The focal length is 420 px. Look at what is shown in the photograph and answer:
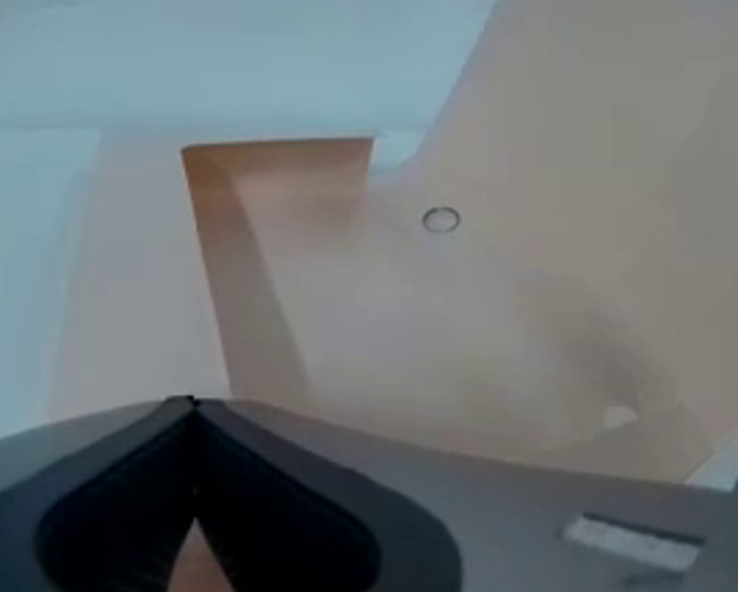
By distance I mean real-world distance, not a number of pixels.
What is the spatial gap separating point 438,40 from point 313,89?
182 millimetres

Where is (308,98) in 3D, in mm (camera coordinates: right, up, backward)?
(-64, 245, -487)

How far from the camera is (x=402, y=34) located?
0.48m

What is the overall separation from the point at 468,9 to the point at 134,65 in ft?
1.44

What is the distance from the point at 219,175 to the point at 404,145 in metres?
0.32

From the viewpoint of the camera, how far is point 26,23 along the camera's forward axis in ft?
0.91

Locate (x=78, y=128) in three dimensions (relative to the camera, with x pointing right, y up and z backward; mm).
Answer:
(-334, 194, -382)

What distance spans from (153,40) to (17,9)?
164mm

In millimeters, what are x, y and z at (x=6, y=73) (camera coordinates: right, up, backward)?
(-393, 245, -301)

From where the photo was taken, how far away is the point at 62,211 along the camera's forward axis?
27.2 cm

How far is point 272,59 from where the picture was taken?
0.43 metres

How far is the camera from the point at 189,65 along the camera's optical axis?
39.7cm

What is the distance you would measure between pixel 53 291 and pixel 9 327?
1.58 inches

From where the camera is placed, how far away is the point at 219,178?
28.1 centimetres

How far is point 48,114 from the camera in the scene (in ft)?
1.17

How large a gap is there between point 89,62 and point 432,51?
438 mm

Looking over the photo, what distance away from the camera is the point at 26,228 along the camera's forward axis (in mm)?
244

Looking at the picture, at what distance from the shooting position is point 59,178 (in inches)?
11.87
